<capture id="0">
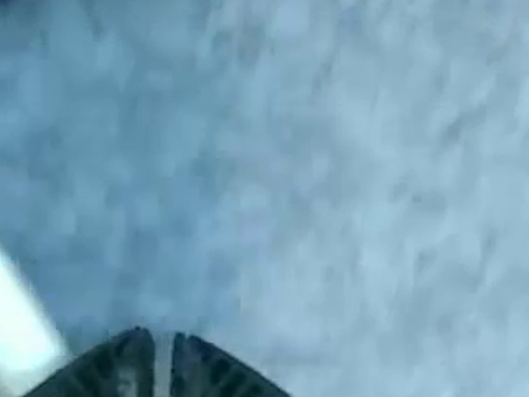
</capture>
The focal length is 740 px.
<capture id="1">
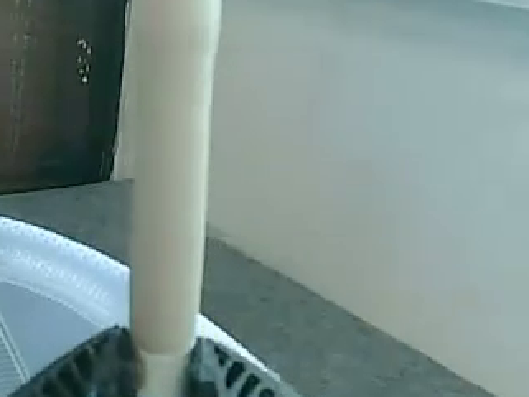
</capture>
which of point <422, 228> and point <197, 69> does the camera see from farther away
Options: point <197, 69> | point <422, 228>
point <422, 228>
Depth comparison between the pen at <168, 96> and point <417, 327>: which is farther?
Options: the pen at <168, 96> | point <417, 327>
point <417, 327>
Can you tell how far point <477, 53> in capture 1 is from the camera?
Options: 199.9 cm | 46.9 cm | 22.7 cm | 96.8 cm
46.9 cm
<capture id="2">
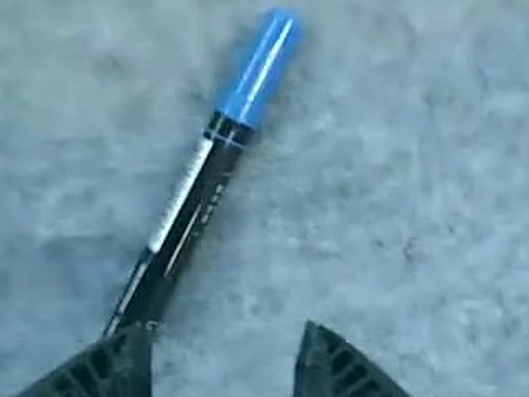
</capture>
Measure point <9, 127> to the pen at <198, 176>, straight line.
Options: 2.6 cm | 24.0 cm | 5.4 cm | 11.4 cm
5.4 cm
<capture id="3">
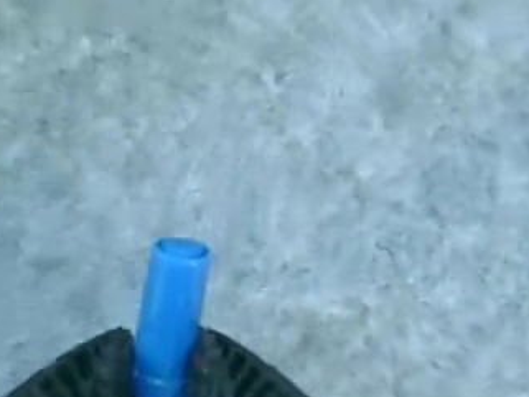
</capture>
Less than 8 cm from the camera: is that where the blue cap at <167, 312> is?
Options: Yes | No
No
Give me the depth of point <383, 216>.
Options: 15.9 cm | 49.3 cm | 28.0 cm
15.9 cm
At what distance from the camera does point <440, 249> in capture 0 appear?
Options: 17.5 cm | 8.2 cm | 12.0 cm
12.0 cm
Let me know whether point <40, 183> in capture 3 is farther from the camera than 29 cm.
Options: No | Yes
No
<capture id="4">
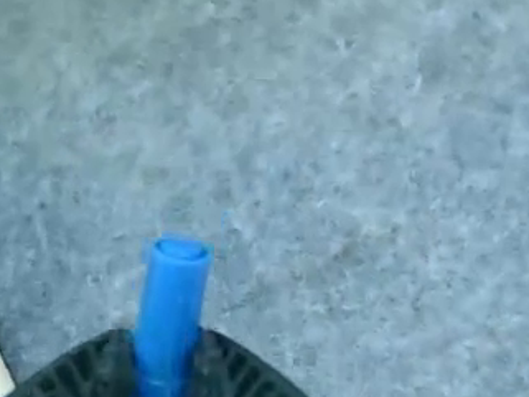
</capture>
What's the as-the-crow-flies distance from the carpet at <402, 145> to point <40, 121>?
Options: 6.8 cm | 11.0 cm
11.0 cm
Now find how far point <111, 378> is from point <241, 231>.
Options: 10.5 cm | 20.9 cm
10.5 cm
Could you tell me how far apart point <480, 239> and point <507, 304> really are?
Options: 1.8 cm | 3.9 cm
1.8 cm
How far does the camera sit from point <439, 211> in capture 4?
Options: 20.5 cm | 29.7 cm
20.5 cm
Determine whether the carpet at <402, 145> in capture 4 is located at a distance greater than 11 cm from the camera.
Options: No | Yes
Yes
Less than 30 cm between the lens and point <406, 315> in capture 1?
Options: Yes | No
No
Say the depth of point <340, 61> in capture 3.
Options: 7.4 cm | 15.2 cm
15.2 cm
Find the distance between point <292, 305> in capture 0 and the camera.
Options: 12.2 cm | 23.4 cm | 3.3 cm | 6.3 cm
12.2 cm
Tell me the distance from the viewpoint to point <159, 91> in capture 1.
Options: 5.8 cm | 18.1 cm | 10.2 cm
10.2 cm
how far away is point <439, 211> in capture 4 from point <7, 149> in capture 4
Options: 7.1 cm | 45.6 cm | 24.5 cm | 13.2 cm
13.2 cm
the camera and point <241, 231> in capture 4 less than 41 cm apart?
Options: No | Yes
Yes
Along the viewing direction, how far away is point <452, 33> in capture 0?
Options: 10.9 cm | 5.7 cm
10.9 cm
